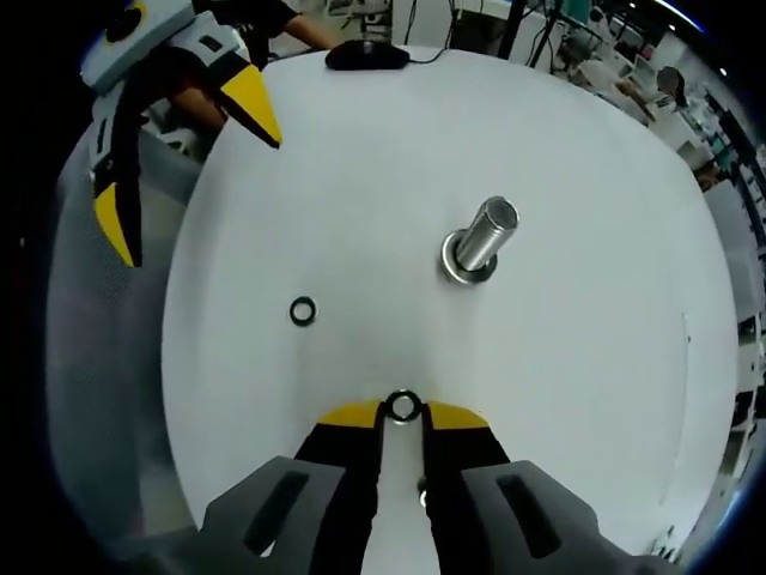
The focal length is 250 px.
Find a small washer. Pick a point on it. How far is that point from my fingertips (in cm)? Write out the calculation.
Where the fingertips would meet: pixel (399, 408), depth ≈ 12.5 cm
Small washer: pixel (304, 300), depth ≈ 15.5 cm
Forward = object depth - fingertip depth = 15.5 - 12.5 = 3.0 cm
Right of the fingertips ≈ -6.0 cm
Down from the fingertips ≈ -5.7 cm
Distance = √(forward² + right² + down²) = √(3.0² + (-6.0)² + (-5.7)²) = 8.8 cm
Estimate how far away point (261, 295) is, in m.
0.156
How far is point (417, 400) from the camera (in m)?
0.140
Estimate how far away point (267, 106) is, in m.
0.086
